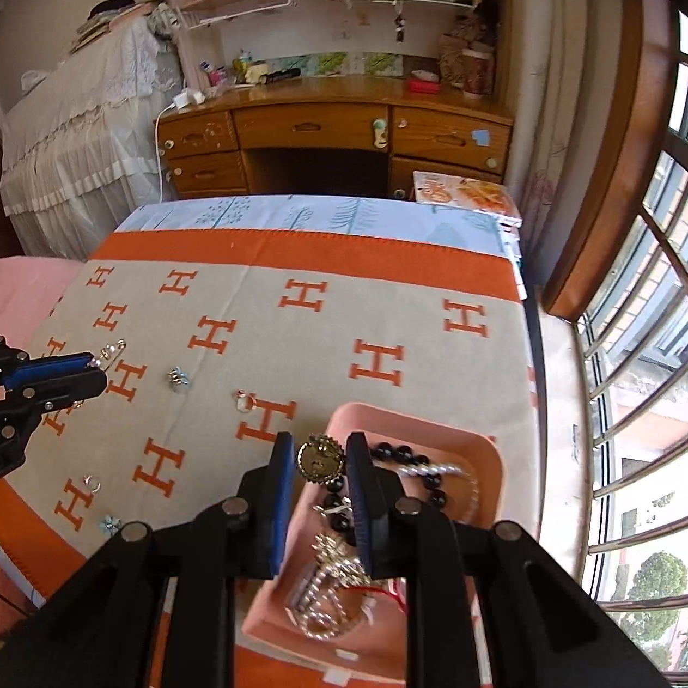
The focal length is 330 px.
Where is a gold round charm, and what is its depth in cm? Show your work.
Position in the image: (319, 457)
Endpoints: (320, 434), (320, 483)
Apparent size = 483 - 434 = 49 px
True size ≈ 1.8 cm
Distance from the camera = focal length · true size / apparent size = 330 · 1.8 / 49 = 12.1 cm
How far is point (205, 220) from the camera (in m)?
0.48
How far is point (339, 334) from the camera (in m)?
0.33
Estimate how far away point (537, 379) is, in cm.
70.6
